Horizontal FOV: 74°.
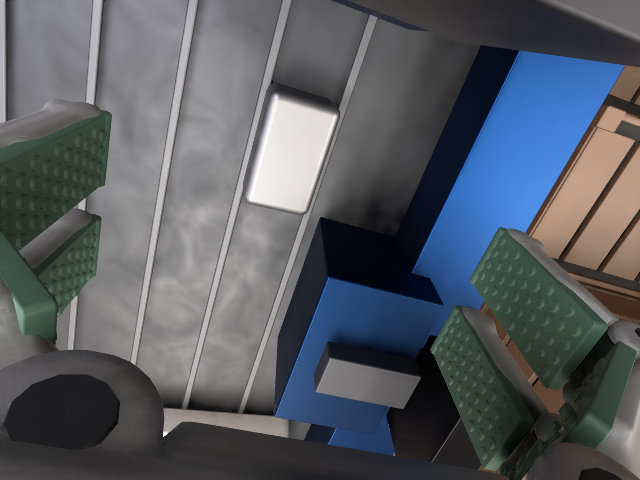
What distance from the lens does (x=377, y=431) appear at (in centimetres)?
46.7

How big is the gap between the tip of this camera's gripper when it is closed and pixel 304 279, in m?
0.289

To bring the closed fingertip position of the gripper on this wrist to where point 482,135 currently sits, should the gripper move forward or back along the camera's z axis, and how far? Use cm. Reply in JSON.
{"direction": "forward", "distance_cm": 19.1}

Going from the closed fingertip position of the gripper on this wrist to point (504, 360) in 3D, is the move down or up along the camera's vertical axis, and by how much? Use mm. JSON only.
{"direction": "down", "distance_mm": 31}

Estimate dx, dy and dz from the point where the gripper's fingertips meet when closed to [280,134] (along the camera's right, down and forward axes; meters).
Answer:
(-0.024, -0.087, 0.208)

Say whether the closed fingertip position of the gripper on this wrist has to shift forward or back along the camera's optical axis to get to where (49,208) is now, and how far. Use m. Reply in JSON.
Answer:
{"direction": "back", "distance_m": 0.041}

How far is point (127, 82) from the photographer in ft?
1.164

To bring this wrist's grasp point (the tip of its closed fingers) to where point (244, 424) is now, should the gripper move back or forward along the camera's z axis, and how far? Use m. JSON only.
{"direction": "forward", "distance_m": 0.385}

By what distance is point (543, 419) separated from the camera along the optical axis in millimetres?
103

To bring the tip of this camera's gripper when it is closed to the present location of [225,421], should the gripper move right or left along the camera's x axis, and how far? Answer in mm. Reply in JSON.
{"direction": "left", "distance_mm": 107}

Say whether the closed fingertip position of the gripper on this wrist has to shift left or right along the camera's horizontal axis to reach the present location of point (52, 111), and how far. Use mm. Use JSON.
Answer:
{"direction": "left", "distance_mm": 53}

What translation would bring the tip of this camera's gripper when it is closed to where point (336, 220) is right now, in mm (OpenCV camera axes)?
(23, -22, 295)

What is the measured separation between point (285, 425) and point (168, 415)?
14.1cm

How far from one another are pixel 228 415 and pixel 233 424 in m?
0.015

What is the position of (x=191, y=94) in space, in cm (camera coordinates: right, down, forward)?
(-10.9, -12.4, 36.2)

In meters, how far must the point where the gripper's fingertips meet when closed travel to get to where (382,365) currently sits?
0.246

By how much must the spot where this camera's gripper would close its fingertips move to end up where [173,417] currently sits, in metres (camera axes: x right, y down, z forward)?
(-0.167, 0.208, 0.377)

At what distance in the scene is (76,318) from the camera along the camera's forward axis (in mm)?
454

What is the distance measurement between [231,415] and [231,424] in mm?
13

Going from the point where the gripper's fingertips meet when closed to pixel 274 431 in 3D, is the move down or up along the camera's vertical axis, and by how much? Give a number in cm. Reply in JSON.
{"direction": "down", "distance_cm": 22.8}
